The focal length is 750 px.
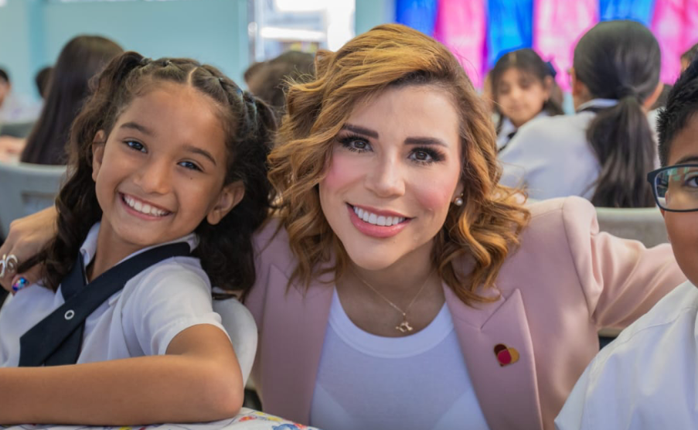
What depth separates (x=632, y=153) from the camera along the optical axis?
2.43 meters

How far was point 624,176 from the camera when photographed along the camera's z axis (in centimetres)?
240

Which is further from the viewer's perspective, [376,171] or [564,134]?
[564,134]

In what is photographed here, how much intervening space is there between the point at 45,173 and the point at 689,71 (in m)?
1.76

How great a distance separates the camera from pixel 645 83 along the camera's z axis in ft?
8.64

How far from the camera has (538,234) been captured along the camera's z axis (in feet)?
4.37

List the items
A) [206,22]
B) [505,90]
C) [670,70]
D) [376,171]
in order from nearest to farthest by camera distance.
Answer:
[376,171]
[505,90]
[670,70]
[206,22]

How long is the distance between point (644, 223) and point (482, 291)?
409 mm

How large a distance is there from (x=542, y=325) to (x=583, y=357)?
10 cm

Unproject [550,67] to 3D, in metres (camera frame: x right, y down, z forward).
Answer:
(1.06, -0.77, 3.86)

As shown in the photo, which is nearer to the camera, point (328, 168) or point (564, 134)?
point (328, 168)

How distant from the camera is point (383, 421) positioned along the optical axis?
1.40 meters

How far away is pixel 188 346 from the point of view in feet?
3.46

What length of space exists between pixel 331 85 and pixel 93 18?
1007 cm

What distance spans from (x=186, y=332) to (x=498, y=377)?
566 millimetres

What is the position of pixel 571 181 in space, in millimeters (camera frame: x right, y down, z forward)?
(775, -117, 2556)

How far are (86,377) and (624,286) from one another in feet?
2.93

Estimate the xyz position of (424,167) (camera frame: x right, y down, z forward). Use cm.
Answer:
(13, -8, 123)

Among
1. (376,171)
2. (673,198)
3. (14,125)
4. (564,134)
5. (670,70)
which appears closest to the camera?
(673,198)

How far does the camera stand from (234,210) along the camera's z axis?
4.90 feet

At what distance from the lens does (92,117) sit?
1512mm

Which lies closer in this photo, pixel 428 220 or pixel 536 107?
pixel 428 220

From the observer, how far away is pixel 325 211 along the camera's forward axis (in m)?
1.30
